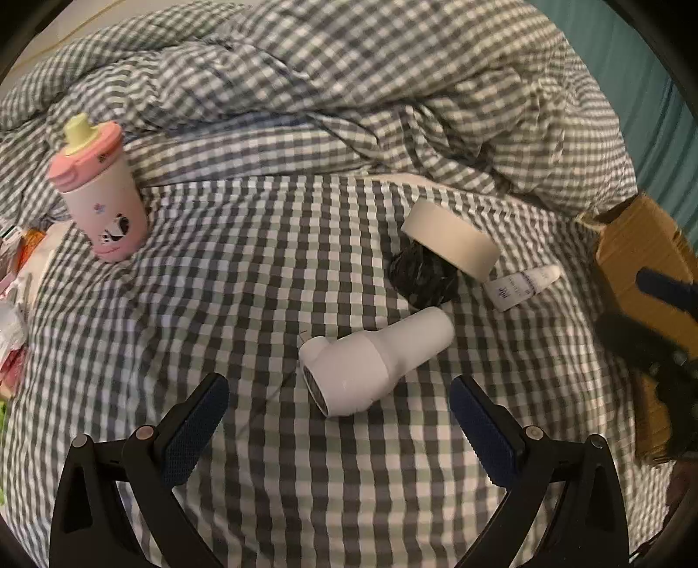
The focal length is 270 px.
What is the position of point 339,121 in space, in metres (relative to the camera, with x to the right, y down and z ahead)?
(0.001, -0.199, 0.254)

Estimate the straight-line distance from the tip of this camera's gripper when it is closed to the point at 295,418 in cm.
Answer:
5.1

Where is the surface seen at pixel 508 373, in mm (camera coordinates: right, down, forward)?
(136, 59, 179)

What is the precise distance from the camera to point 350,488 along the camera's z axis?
0.428 feet

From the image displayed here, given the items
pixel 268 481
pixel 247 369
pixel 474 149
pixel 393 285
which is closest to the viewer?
pixel 268 481

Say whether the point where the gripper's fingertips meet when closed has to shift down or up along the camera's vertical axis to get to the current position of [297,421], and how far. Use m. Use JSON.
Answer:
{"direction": "down", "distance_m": 0.039}

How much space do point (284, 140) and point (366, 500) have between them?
329mm

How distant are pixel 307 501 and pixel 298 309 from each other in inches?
5.27

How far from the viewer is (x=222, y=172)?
0.859ft

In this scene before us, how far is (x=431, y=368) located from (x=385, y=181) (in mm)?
214

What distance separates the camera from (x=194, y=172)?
252 mm

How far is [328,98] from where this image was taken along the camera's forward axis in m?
0.220

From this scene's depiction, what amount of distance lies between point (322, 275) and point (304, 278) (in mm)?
15

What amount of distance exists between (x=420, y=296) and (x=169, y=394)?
0.197m

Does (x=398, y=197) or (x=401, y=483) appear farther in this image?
(x=398, y=197)

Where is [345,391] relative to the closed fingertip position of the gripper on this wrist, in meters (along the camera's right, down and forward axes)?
(0.004, 0.013, 0.003)

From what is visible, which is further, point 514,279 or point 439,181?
point 439,181

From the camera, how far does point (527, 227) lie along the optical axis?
0.282 meters

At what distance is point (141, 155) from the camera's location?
0.224 meters

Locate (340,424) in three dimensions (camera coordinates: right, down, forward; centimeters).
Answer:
(0.1, 7.7, 15.3)

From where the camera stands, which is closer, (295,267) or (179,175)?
(295,267)

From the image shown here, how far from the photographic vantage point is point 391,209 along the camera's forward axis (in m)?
0.265

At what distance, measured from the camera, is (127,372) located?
151 mm

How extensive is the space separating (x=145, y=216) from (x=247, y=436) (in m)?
0.265

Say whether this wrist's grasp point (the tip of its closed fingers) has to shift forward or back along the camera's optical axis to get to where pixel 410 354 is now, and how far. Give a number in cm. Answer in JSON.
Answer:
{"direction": "forward", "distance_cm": 2.5}

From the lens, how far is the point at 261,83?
19.0 cm

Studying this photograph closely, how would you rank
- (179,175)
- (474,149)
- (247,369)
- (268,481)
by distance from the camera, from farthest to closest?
(474,149)
(179,175)
(247,369)
(268,481)
